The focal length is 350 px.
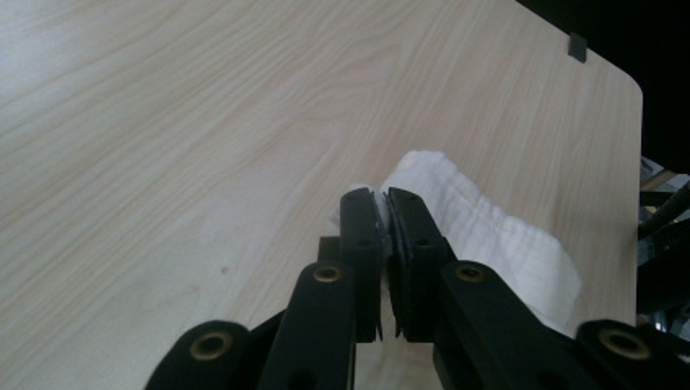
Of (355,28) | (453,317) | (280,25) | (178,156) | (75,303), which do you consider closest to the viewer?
(453,317)

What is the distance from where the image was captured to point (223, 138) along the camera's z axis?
0.671ft

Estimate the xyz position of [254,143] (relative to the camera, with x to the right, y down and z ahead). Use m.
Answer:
(-0.054, -0.031, 0.209)

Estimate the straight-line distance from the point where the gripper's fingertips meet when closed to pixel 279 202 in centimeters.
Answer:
9.5

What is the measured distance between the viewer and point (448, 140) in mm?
259

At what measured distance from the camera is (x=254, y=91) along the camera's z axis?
227 mm

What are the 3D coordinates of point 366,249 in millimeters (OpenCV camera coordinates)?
(5, 12, 79)

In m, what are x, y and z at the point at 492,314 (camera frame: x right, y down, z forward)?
(0.025, 0.021, 0.061)

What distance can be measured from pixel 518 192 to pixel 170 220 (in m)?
0.228

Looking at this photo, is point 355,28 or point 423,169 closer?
point 423,169

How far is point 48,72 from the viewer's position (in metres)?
0.192

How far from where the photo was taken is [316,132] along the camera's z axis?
0.741 feet

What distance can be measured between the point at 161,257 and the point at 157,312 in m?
0.025

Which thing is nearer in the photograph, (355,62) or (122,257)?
(122,257)

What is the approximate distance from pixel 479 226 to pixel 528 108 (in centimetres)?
15.4

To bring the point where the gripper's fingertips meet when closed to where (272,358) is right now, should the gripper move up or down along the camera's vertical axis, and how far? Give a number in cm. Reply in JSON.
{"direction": "down", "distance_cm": 1.7}

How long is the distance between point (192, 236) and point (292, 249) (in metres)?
0.050

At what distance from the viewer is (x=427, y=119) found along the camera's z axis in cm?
26.3

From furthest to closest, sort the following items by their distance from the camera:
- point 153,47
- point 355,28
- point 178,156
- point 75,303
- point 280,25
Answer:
point 355,28 > point 280,25 > point 153,47 > point 178,156 > point 75,303

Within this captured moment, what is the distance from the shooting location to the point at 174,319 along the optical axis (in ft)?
0.513

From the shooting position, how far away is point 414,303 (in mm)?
80

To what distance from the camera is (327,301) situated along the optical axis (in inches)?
2.54

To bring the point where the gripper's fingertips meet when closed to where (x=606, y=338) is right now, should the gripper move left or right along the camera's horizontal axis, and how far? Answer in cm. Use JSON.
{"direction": "right", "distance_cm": 3.3}

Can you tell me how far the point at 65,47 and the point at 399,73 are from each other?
21.7 cm

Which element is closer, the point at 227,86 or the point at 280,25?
the point at 227,86

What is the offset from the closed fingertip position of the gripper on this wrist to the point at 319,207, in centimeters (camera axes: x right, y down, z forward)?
(-2.4, -0.1, 8.9)

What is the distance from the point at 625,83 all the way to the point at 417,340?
44.4 cm
